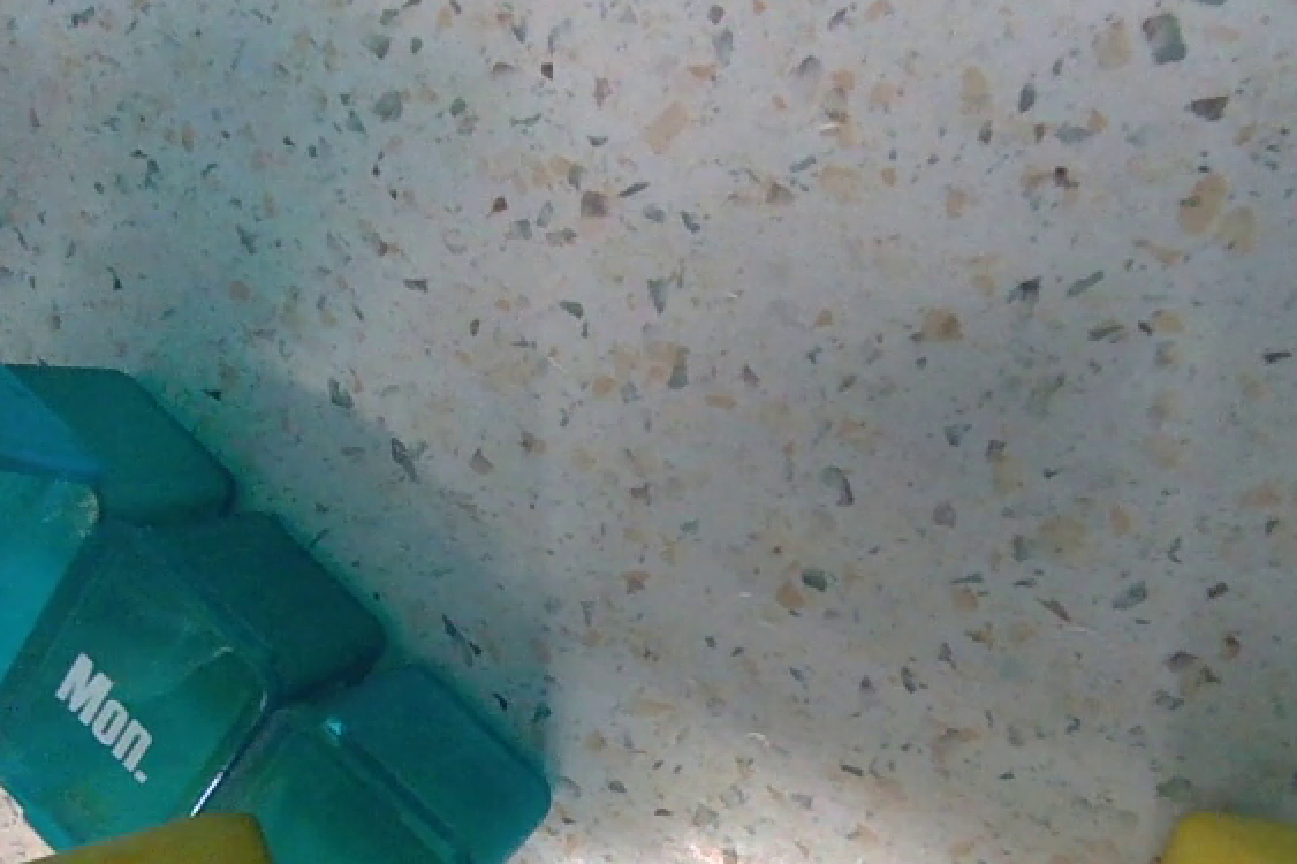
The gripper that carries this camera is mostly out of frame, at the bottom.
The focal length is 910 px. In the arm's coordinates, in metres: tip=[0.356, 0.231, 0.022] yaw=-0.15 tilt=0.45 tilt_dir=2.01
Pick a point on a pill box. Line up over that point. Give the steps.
Pill box: at (196, 655)
Going straight down, the gripper lands at: (744, 811)
Error right in the picture ≈ -0.056 m
Error up in the picture ≈ 0.020 m
Picture right, in the arm's axes = (cos(yaw), sin(yaw)) = (cos(-0.15), sin(-0.15)) = (0.989, -0.149)
Picture up, in the arm's axes = (-sin(yaw), cos(yaw)) = (0.149, 0.989)
Move = error right × picture right + error up × picture up = -0.056 × (0.989, -0.149) + 0.020 × (0.149, 0.989) = (-0.052, 0.028) m
Goal = tip + move = (0.356, 0.231) + (-0.052, 0.028) = (0.304, 0.259) m
Length of the move = √((-0.052)² + 0.028²) = 0.059 m
Already lined up (within 0.02 m)? 0.059 ≥ 0.02, so no
